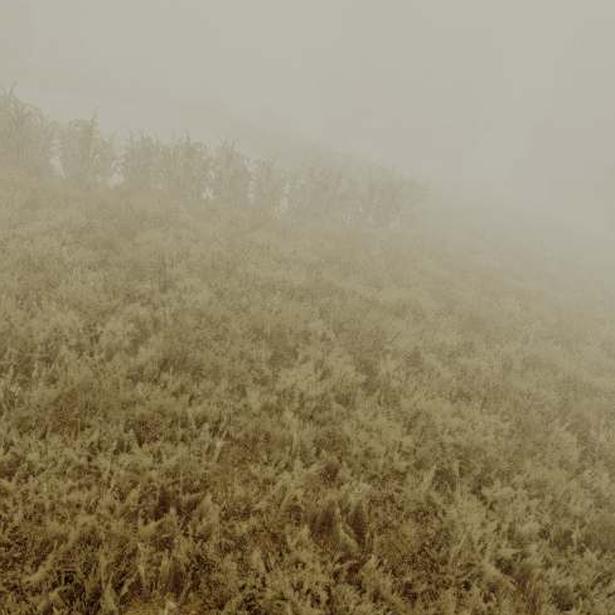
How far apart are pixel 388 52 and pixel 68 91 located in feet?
97.7

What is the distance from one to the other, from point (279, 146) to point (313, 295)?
63.1ft

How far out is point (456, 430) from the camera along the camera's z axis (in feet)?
15.1

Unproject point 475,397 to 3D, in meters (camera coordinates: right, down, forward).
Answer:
(2.27, 1.19, 5.49)

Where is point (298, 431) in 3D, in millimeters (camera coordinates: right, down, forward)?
(-83, 1185, 4066)

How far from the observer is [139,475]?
10.3 ft

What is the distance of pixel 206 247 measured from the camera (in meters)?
7.82

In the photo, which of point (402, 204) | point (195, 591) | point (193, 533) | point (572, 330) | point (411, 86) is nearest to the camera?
point (195, 591)

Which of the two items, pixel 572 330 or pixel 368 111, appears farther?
pixel 368 111

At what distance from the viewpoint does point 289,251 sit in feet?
26.9

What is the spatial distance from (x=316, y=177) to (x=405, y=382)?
938 cm

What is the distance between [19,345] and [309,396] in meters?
2.95

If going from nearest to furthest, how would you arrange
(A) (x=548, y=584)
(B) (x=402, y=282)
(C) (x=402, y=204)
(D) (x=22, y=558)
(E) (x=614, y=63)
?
1. (D) (x=22, y=558)
2. (A) (x=548, y=584)
3. (B) (x=402, y=282)
4. (C) (x=402, y=204)
5. (E) (x=614, y=63)

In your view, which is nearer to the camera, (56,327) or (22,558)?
(22,558)

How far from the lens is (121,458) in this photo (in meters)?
3.00

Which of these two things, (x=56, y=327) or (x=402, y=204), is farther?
(x=402, y=204)

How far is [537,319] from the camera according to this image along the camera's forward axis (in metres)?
8.58

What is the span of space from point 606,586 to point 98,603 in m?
3.78

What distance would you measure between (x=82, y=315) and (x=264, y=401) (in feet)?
7.47

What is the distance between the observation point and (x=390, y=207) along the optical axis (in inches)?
546
